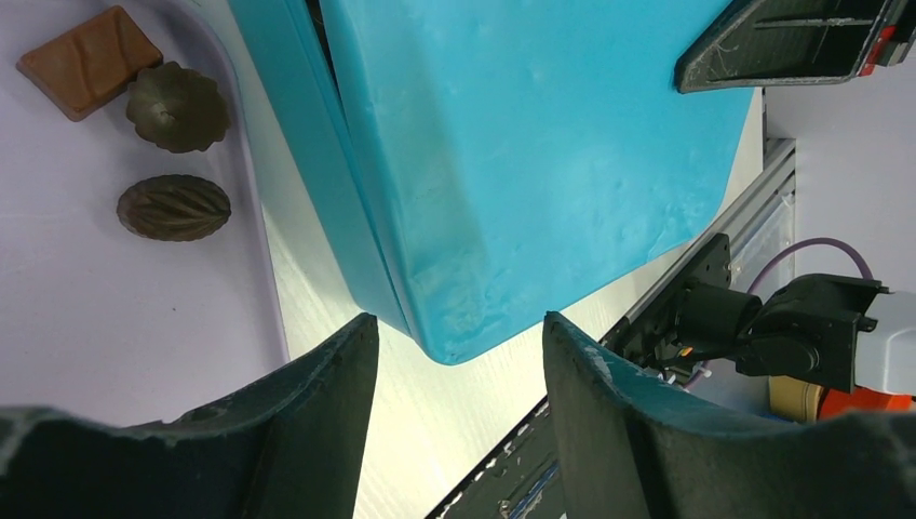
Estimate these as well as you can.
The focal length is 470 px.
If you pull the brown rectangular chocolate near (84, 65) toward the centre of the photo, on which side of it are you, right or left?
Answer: right
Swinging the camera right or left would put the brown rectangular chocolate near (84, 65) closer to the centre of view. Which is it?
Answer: left
